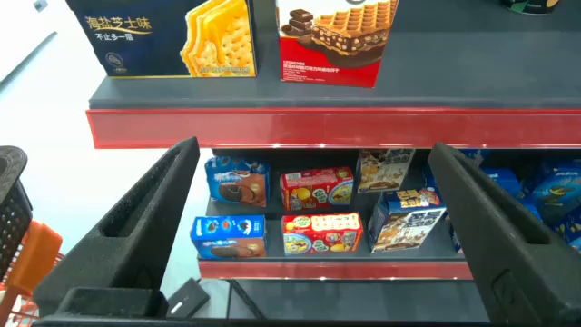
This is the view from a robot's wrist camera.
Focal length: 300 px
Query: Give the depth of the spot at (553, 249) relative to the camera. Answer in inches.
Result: ~3.0 inches.
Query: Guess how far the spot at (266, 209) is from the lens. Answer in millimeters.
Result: ~610 millimeters.
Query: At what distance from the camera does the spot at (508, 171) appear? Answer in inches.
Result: ~21.8 inches.
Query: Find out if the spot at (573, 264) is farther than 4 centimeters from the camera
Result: Yes.
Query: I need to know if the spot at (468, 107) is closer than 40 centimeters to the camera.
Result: Yes.
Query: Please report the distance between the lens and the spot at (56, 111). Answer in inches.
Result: ~60.5 inches.
